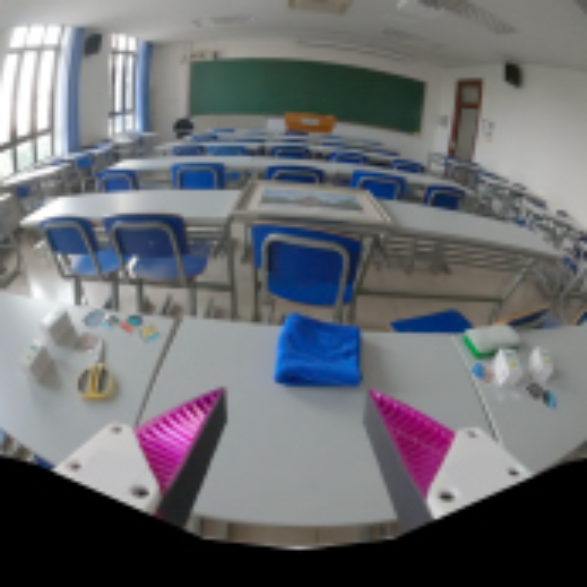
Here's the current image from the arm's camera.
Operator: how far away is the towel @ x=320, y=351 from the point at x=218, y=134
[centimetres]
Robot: 412.7 centimetres
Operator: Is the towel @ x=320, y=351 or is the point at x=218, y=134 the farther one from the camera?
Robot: the point at x=218, y=134
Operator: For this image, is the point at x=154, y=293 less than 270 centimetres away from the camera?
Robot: yes
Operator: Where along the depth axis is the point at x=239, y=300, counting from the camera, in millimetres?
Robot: 1951 millimetres
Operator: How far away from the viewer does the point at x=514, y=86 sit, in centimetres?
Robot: 288.1 centimetres
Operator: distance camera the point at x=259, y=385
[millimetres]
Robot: 486 millimetres
